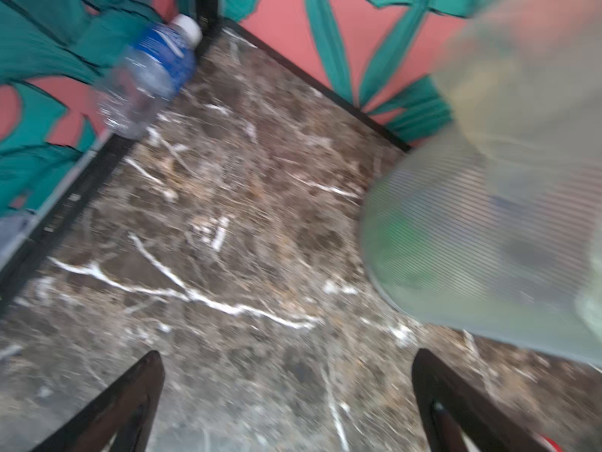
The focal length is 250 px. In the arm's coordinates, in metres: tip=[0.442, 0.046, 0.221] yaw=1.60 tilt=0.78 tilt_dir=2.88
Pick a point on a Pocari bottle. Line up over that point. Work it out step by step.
Pocari bottle: at (156, 66)
Going straight down, the gripper lands at: (232, 319)
Gap right in the image ≈ -0.104 m
Gap up in the image ≈ 0.261 m
Image right, in the arm's axes = (cos(yaw), sin(yaw)) = (cos(1.60), sin(1.60)) = (-0.029, 1.000)
Image up, in the arm's axes = (-sin(yaw), cos(yaw)) = (-1.000, -0.029)
Move = gap right × image right + gap up × image up = -0.104 × (-0.029, 1.000) + 0.261 × (-1.000, -0.029) = (-0.258, -0.112) m
Target = tip + move = (0.442, 0.046) + (-0.258, -0.112) = (0.184, -0.066) m
Length of the move = √((-0.258)² + (-0.112)²) = 0.281 m
Already lined up (within 0.02 m)? 0.281 ≥ 0.02, so no
